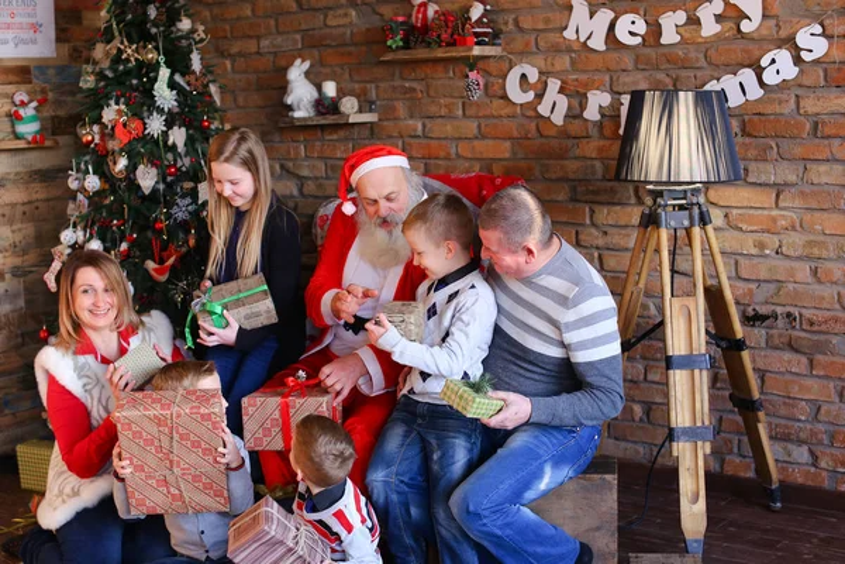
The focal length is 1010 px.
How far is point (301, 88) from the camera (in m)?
4.676
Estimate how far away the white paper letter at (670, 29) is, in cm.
376.4
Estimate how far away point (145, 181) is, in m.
4.289
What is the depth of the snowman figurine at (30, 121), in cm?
468.4
